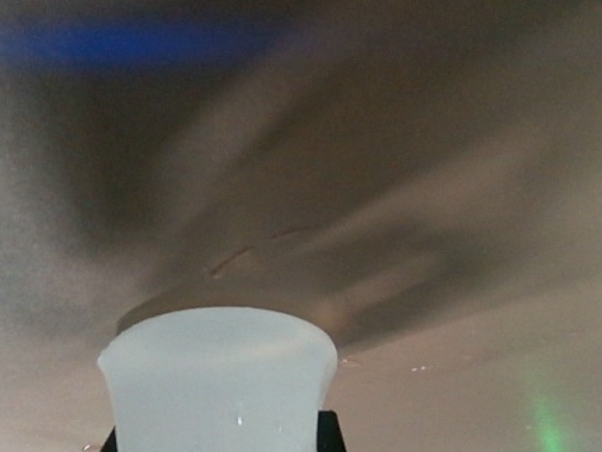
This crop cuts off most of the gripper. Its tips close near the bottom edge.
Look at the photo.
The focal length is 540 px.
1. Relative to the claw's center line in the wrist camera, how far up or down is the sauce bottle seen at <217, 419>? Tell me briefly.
Jog 2.3cm up.
